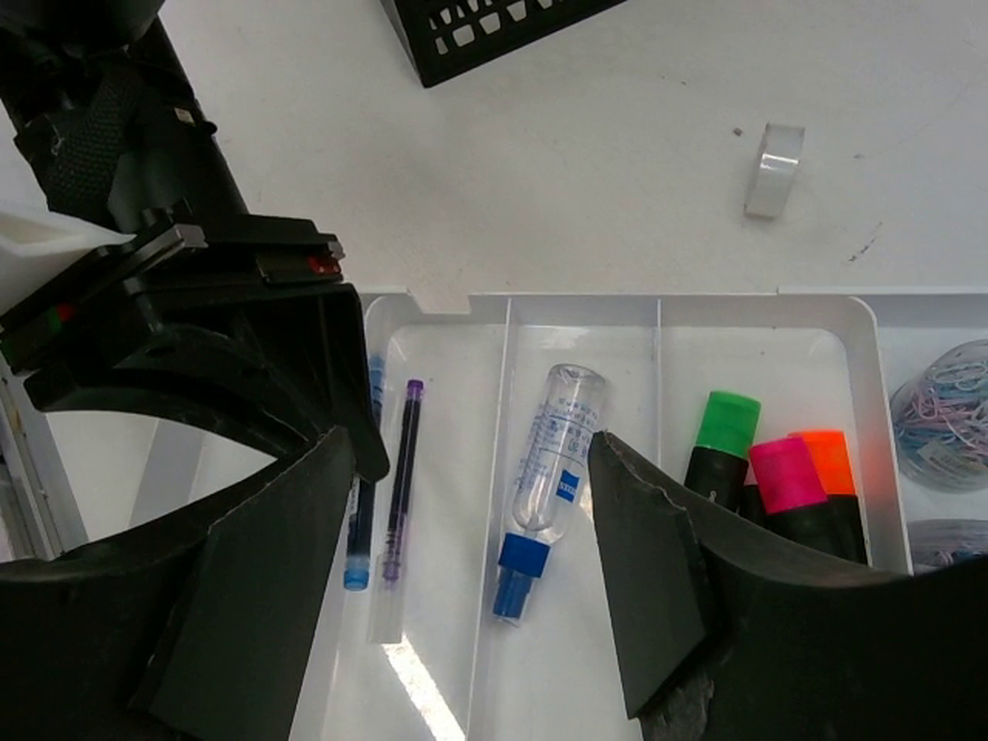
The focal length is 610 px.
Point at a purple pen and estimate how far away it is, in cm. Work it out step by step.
Location: (389, 595)
Edges: (384, 643), (408, 383)
Size in the image = sqrt((408 - 384)**2 + (643 - 383)**2) = 261 px
Real size ~ 13.9 cm
Depth = focal length * real size / size in the image = 610 * 13.9 / 261 = 32.5 cm
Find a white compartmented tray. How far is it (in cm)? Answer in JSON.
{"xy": [474, 678], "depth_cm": 28.6}
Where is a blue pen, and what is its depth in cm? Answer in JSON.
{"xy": [358, 521], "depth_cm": 31.0}
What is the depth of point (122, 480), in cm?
37.1
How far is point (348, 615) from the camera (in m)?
0.315
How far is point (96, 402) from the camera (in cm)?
18.2
